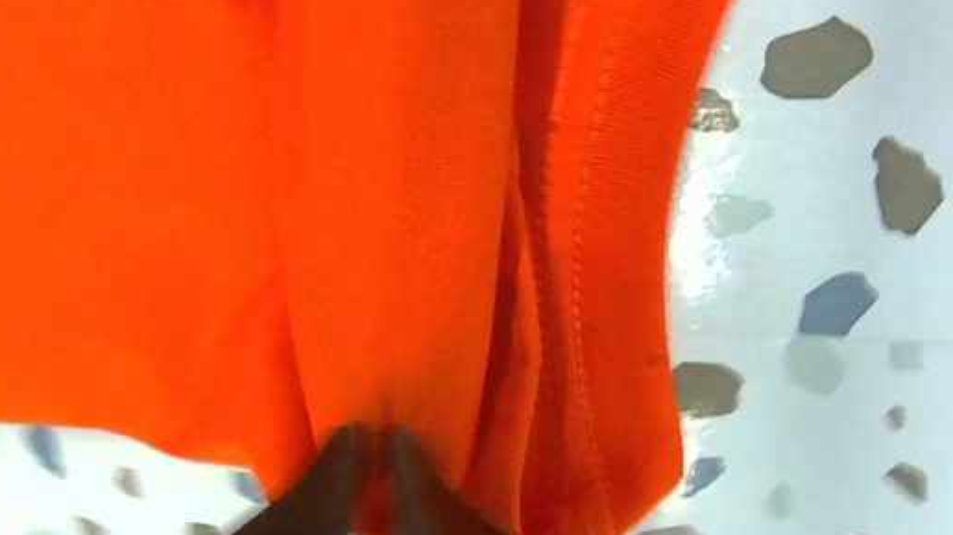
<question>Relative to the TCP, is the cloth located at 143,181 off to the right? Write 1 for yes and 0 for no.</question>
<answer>0</answer>
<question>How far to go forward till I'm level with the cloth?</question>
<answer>approx. 6 cm</answer>
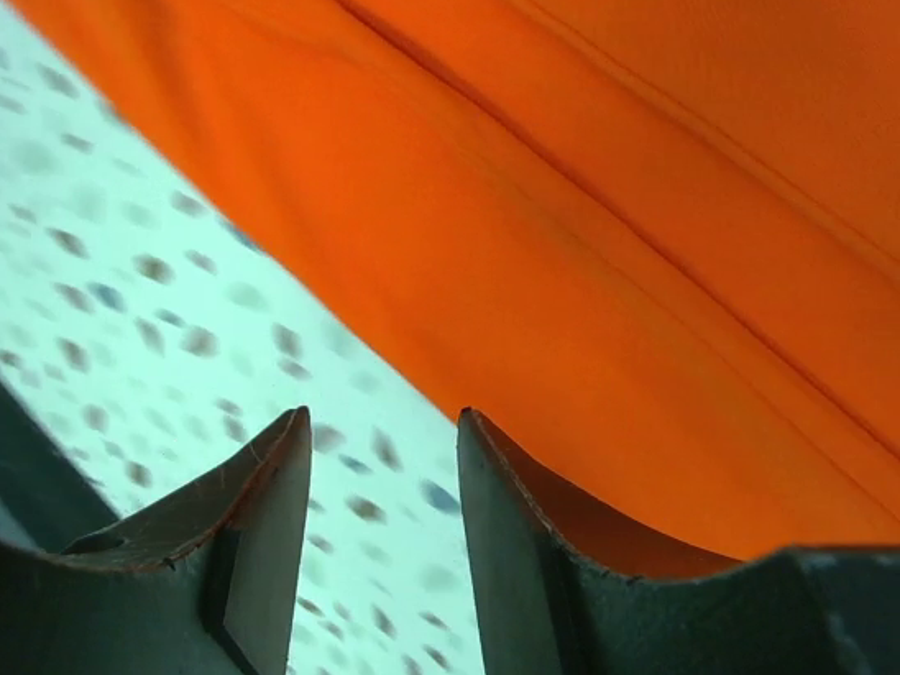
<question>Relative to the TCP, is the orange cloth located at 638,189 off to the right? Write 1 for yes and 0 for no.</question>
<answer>1</answer>
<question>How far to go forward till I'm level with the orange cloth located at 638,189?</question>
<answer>approx. 7 cm</answer>
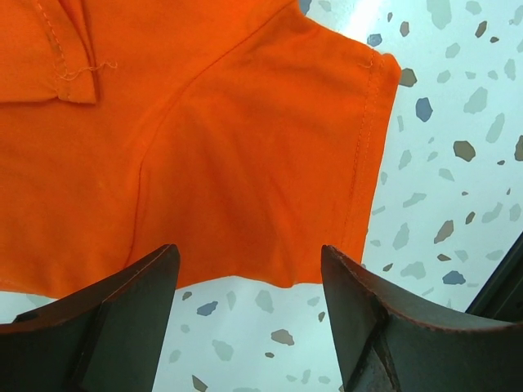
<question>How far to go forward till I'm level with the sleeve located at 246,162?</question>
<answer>approx. 7 cm</answer>
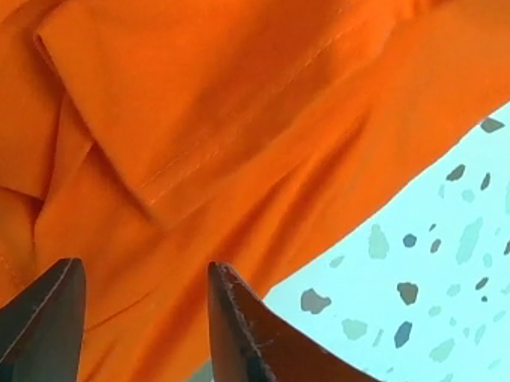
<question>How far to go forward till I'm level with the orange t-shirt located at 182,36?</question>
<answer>approx. 8 cm</answer>
